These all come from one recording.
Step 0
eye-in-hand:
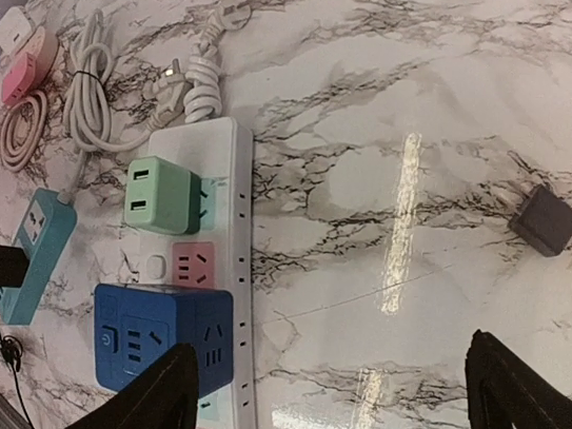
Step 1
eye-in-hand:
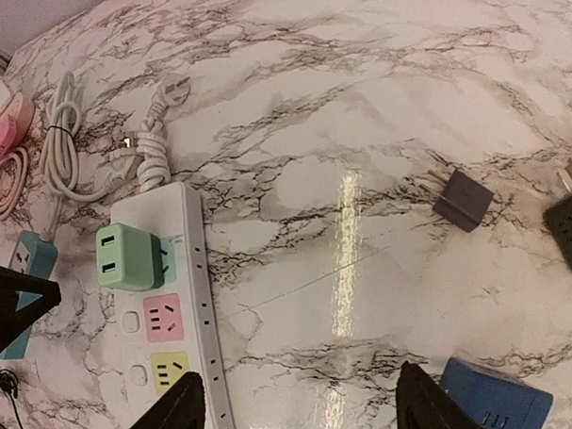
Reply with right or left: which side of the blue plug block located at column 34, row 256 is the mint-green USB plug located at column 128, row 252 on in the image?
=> right
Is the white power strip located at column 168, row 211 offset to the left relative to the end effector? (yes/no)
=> yes
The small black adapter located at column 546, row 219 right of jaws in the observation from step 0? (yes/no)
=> yes
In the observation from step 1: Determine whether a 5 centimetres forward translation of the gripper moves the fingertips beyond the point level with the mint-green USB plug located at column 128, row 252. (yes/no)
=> no
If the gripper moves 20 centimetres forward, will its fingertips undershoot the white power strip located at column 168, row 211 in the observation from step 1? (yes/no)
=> no
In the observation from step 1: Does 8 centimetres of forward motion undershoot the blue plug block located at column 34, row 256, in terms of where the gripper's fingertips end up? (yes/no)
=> yes
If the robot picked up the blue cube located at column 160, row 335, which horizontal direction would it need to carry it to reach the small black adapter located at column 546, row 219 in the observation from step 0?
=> right
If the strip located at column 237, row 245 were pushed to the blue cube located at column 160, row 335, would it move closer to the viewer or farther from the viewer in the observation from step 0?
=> closer
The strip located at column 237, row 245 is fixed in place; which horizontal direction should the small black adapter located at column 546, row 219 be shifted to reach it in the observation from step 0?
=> left
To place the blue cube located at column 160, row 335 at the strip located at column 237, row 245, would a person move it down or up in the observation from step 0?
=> up
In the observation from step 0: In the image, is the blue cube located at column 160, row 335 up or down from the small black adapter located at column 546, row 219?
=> down
